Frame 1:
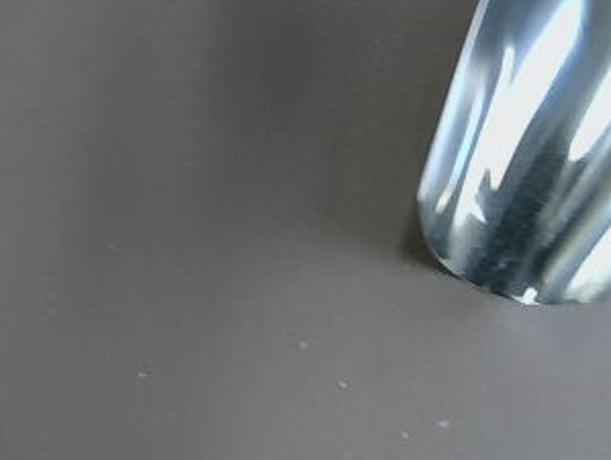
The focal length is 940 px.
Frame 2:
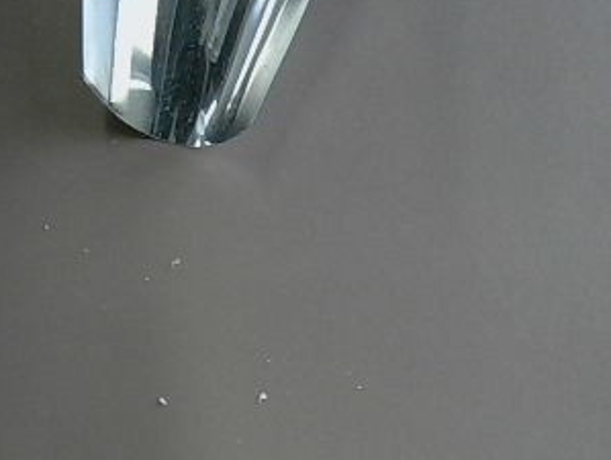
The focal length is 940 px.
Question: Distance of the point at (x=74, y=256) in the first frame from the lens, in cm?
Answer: roughly 31.7 cm

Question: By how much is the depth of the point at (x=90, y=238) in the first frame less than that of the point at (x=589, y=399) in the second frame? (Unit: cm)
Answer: 5.1 cm

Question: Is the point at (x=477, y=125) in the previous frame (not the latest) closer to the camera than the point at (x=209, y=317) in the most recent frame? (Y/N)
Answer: Y

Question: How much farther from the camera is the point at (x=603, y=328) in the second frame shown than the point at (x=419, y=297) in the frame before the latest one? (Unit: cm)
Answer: 4.9 cm

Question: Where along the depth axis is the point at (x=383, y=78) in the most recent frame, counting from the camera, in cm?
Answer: roughly 37.8 cm

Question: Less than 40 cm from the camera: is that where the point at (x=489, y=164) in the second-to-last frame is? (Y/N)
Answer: Y

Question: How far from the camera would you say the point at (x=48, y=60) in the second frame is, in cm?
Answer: roughly 38.2 cm

